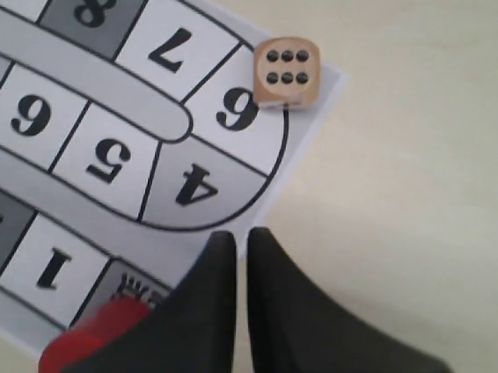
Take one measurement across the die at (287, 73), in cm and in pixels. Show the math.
Actual size ≈ 2.9 cm
Edges: (253, 73), (319, 73)
Size in pixels = 319 − 253 = 66 px
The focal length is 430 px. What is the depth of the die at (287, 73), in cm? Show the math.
Distance from the camera = focal length × actual size ÷ size in pixels = 430 × 2.9 ÷ 66 = 18.9 cm
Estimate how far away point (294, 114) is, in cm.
22.0
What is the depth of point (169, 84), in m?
0.226
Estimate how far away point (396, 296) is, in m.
0.213
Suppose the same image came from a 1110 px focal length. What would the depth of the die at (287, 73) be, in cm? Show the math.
Distance from the camera = focal length × actual size ÷ size in pixels = 1110 × 2.9 ÷ 66 = 48.8 cm
